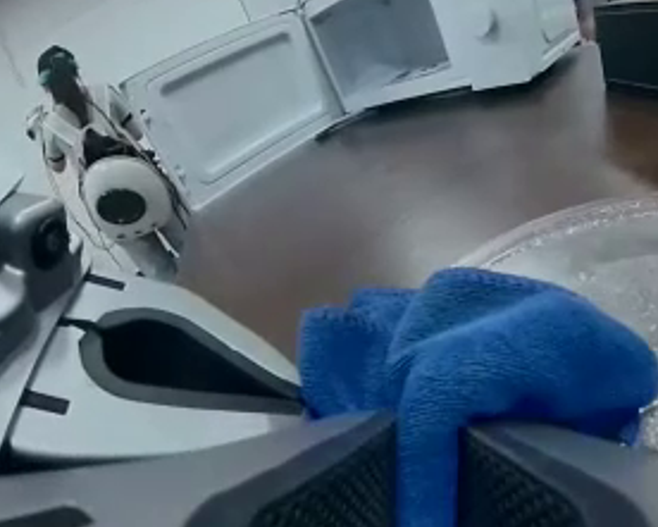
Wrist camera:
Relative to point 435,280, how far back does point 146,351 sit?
By about 0.020 meters.

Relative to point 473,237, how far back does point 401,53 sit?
By about 0.572 meters.

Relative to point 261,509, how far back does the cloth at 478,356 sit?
By about 0.037 meters.

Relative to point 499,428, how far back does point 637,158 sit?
By about 0.100 meters.

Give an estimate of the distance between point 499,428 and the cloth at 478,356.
Straight line: 0.021 meters.

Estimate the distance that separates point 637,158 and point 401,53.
Approximately 0.750 meters.

